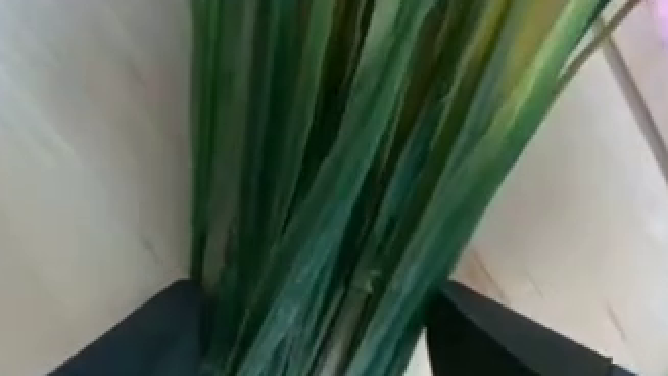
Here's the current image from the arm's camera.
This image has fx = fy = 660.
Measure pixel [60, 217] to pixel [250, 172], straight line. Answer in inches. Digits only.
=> 1.2
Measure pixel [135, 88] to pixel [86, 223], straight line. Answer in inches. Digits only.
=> 0.9
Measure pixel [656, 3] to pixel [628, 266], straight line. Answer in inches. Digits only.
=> 1.7
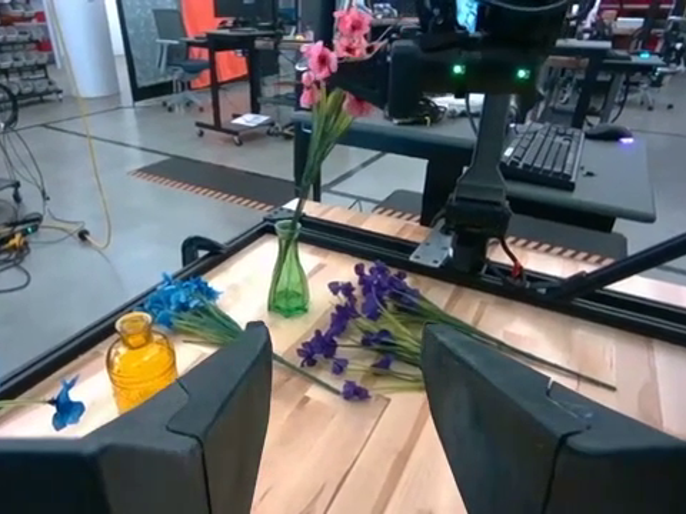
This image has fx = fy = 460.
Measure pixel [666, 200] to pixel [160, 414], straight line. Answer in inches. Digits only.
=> 155.8
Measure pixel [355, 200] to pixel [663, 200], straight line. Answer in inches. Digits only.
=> 82.7
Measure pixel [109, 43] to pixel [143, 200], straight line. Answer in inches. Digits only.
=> 127.5
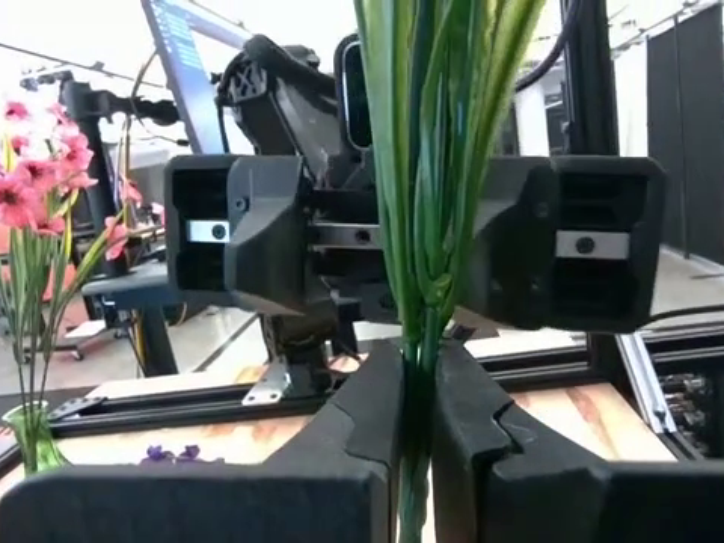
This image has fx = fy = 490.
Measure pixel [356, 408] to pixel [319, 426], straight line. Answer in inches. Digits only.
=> 0.3
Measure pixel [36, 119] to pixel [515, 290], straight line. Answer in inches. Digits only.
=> 14.9
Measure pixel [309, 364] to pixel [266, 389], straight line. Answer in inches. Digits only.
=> 3.1
